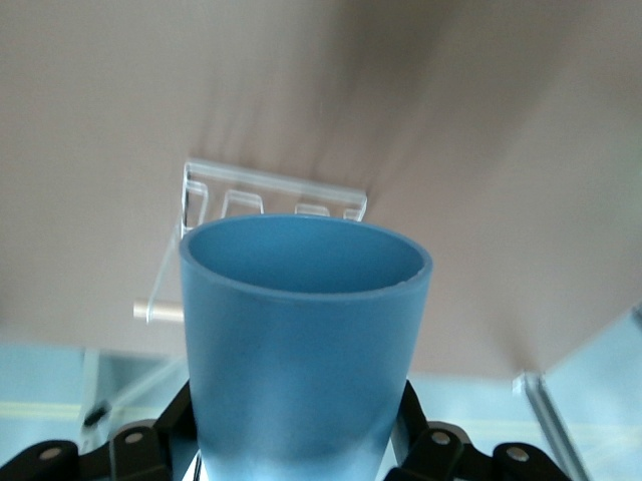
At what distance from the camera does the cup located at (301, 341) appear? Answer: ~8.9 centimeters.
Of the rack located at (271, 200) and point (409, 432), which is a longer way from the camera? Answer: The rack located at (271, 200).
